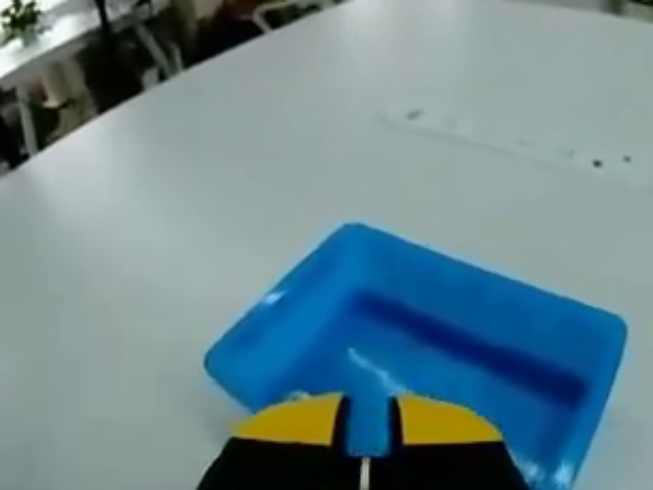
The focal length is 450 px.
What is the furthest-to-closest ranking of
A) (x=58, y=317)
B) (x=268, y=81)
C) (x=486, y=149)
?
(x=268, y=81) > (x=486, y=149) > (x=58, y=317)

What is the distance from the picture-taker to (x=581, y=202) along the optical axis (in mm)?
311

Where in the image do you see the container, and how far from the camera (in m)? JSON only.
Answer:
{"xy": [425, 348], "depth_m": 0.249}

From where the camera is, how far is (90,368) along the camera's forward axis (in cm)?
28.0

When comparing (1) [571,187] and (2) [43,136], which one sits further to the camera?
(2) [43,136]

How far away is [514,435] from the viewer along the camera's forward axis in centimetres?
19.8

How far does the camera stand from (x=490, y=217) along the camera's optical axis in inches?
12.69

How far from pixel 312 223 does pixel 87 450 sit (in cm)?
23.8

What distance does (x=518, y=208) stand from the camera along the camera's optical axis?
322 mm

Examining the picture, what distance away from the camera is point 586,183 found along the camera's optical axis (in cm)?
32.6

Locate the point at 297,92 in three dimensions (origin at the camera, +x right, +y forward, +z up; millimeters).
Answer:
(-40, 564, 199)

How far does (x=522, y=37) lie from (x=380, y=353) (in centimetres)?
59.1

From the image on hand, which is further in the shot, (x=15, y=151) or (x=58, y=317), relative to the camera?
(x=15, y=151)

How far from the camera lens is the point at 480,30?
650 mm

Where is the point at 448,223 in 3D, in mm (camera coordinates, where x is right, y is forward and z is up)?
(91, 327, 15)

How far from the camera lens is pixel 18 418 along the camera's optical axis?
0.249 m

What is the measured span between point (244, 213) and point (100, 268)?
14.0 cm

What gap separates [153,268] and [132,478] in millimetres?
178
